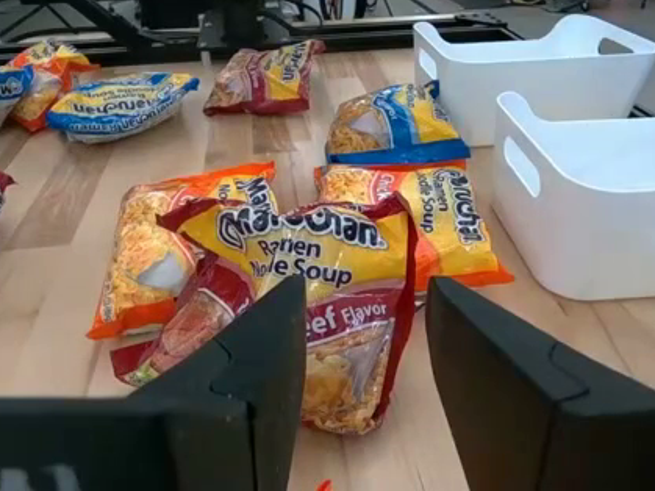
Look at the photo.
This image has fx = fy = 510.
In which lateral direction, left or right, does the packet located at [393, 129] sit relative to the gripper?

The packet located at [393, 129]? right.

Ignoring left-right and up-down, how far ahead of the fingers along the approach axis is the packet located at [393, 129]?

Roughly 30.5 cm.

